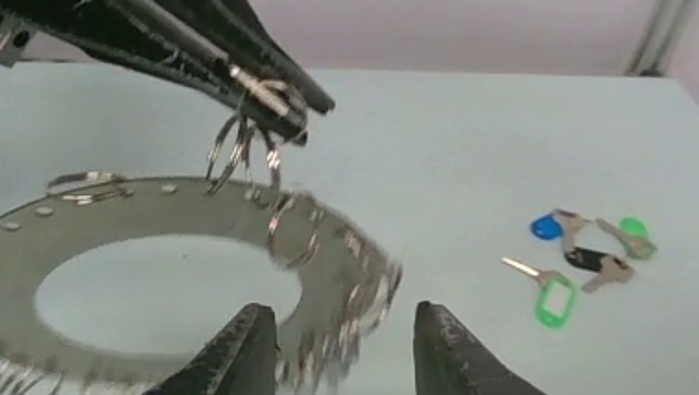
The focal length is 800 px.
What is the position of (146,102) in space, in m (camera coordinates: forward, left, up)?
(0.680, 0.173, 0.080)

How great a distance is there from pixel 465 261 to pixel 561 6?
0.40 meters

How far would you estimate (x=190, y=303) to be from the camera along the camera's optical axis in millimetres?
516

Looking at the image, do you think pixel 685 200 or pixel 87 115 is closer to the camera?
pixel 87 115

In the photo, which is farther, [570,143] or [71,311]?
[570,143]

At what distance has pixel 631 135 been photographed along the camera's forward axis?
0.77m

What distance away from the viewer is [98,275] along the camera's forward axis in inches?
20.54

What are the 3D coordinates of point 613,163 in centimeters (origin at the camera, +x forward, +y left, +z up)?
(73.3, -24.3, 3.1)

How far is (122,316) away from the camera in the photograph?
1.639ft

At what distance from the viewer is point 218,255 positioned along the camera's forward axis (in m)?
0.55

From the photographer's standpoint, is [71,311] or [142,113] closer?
[71,311]

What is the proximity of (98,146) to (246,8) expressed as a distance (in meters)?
0.43

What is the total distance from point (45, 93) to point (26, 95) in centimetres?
1.5

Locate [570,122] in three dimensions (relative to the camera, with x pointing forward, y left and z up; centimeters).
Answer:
(77.4, -21.5, 7.2)

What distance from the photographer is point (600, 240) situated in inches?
25.14

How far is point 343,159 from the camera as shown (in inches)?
26.20

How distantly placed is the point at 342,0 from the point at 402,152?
20.6cm

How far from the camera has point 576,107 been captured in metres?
0.80

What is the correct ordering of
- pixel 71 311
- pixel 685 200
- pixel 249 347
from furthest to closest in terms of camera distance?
pixel 685 200, pixel 71 311, pixel 249 347

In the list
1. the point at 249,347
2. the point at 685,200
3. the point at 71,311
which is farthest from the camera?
the point at 685,200

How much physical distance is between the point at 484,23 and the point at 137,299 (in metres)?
0.52

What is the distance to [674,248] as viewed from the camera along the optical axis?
0.65m

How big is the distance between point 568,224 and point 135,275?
0.34 m
